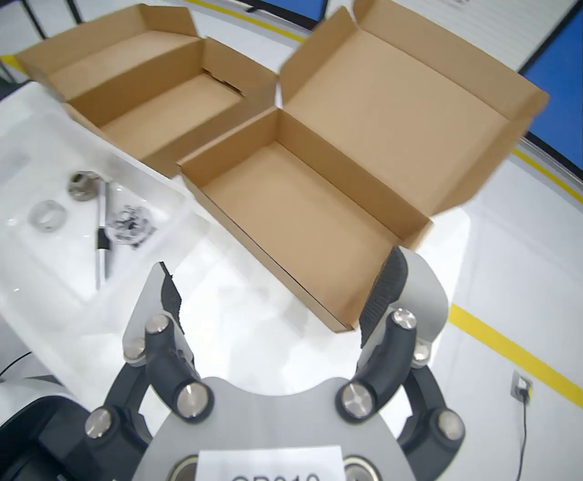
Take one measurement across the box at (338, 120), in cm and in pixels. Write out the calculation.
Actual span ≈ 33.2 cm
Endpoints: (281, 68), (438, 212)
Apparent span = √((438 − 281)² + (212 − 68)²) = 213 px
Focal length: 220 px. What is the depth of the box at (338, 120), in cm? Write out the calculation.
Distance = focal length × actual span ÷ apparent span = 220 × 33.2 ÷ 213 = 34.3 cm
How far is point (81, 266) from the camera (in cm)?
29.3
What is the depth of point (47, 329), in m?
0.26
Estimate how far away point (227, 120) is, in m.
0.39
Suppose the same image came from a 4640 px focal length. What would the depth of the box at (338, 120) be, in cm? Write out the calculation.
Distance = focal length × actual span ÷ apparent span = 4640 × 33.2 ÷ 213 = 723.2 cm
